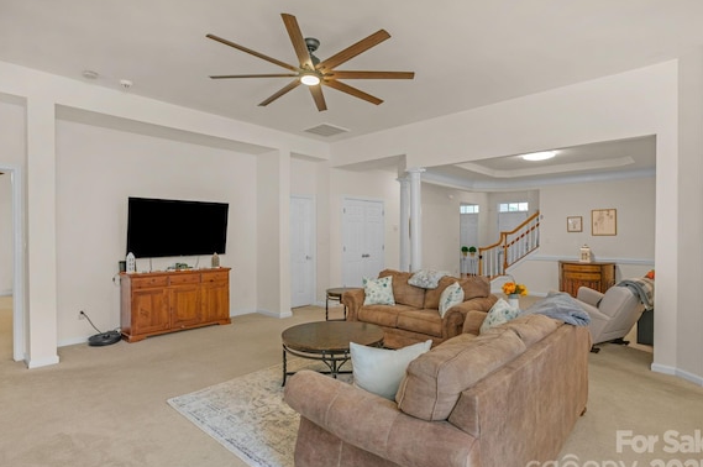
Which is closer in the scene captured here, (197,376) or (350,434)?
(350,434)

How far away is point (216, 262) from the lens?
6001 millimetres

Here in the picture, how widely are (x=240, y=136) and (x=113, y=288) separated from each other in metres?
2.72

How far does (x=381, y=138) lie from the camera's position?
21.0 feet

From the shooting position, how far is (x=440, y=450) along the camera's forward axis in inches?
55.9

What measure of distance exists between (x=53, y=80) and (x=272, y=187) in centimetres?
311

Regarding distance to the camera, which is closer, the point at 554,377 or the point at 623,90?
the point at 554,377

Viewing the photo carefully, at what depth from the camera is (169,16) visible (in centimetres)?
302

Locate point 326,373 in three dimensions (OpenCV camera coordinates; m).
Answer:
(-0.23, 1.31, 3.70)

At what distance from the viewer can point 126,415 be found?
295 cm

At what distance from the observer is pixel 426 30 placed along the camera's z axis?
3242 mm

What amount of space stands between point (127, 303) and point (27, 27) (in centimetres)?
314

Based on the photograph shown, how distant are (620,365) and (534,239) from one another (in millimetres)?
5433

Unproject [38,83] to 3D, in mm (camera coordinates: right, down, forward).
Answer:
(-3186, -1529, 4051)

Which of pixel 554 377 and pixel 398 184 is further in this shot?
pixel 398 184

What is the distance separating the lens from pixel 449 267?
33.3 ft

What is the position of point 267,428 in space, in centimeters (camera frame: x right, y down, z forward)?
(-58, 135, 274)

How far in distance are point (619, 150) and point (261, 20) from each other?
623 centimetres

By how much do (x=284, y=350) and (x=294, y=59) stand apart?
2.69m

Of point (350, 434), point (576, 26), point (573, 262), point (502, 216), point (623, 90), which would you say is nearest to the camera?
point (350, 434)

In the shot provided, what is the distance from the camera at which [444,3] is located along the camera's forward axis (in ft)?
9.40

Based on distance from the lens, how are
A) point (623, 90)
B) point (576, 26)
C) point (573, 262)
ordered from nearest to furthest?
1. point (576, 26)
2. point (623, 90)
3. point (573, 262)

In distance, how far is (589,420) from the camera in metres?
2.88
